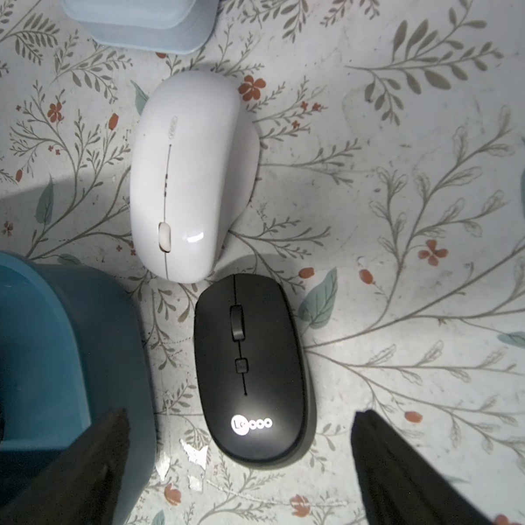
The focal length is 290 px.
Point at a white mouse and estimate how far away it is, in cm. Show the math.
Position in the image: (195, 148)
Opposite edges: (131, 169), (253, 185)
Apparent span = √((253 - 131)² + (185 - 169)²) = 123 px
Real span ≈ 6.7 cm
Depth = focal length · real span / apparent span = 290 · 6.7 / 123 = 15.8 cm
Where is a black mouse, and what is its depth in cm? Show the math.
Position in the image: (253, 381)
Opposite edges: (197, 383), (305, 360)
Apparent span = √((305 - 197)² + (383 - 360)²) = 110 px
Real span ≈ 5.8 cm
Depth = focal length · real span / apparent span = 290 · 5.8 / 110 = 15.3 cm
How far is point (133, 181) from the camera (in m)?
0.163
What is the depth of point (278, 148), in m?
0.168
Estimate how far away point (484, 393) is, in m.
0.145
